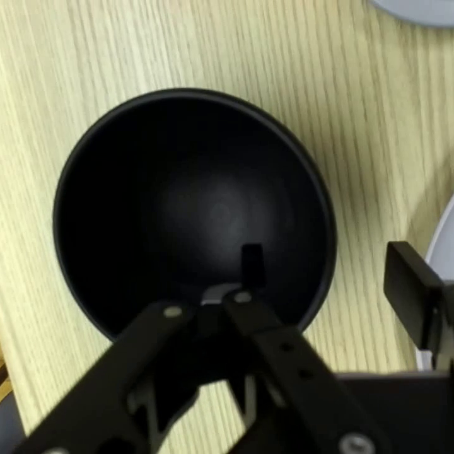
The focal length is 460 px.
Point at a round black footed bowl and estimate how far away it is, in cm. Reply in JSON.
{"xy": [191, 186], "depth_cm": 23.7}
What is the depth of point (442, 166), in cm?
22.1
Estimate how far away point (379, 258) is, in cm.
23.7
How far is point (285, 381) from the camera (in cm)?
8.3
